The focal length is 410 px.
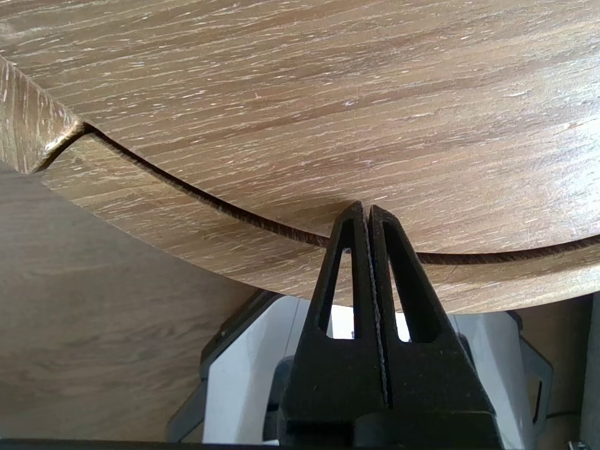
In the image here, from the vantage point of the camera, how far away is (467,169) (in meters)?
0.129

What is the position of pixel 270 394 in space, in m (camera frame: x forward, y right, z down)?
(0.584, -0.041, 0.244)

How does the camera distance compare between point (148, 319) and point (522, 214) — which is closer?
point (522, 214)

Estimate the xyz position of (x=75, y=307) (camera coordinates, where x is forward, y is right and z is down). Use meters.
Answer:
(0.812, -0.432, 0.161)

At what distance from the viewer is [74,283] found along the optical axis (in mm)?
796

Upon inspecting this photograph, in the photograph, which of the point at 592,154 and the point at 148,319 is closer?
the point at 592,154

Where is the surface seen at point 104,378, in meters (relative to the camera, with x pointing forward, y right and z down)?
(0.870, -0.406, 0.321)

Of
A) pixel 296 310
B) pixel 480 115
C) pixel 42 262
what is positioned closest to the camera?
pixel 480 115

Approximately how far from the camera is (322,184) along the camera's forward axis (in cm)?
12.7

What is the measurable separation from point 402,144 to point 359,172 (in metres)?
0.016

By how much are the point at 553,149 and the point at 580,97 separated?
18 millimetres

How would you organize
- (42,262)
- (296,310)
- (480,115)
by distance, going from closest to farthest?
(480,115) < (296,310) < (42,262)

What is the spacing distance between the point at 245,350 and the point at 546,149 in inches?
19.47

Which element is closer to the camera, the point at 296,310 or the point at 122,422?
the point at 296,310

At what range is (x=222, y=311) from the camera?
2.732 feet

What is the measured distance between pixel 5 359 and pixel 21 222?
0.979 ft

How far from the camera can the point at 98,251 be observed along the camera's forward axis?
2.557 feet

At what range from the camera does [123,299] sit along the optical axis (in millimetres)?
812

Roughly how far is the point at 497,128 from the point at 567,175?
32 millimetres

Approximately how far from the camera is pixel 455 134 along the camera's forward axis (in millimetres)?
125

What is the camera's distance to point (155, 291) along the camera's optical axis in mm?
811

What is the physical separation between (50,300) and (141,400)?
11.29 inches

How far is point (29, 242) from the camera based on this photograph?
2.520 feet
